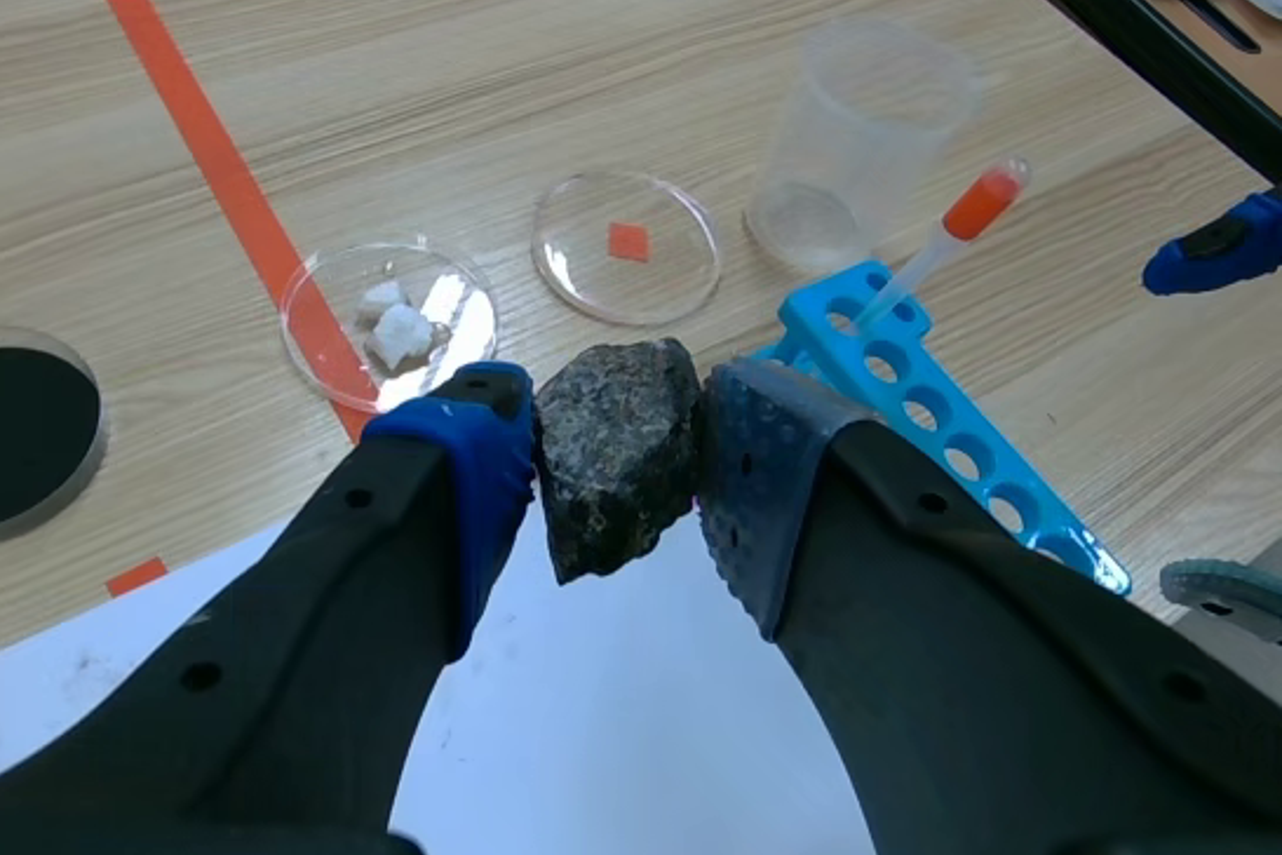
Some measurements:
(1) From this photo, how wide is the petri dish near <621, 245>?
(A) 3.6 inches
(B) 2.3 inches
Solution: A
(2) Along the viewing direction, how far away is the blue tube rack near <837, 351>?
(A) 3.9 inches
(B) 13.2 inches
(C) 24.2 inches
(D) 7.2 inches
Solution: B
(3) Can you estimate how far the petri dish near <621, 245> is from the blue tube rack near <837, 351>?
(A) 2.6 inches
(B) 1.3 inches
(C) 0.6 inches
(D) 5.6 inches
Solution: D
